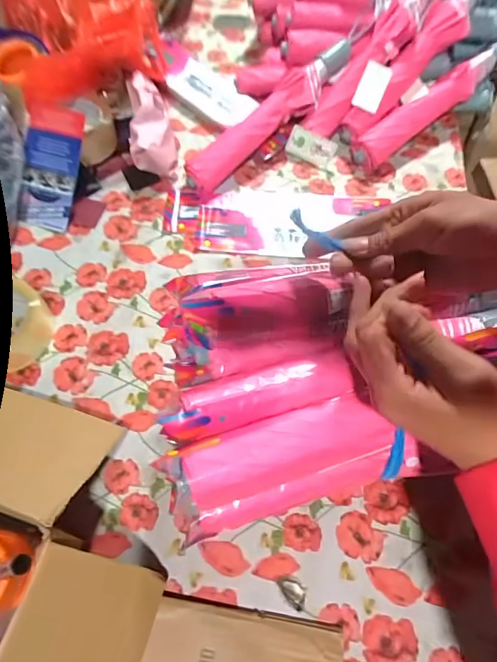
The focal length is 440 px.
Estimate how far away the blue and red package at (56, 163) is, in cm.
62.5
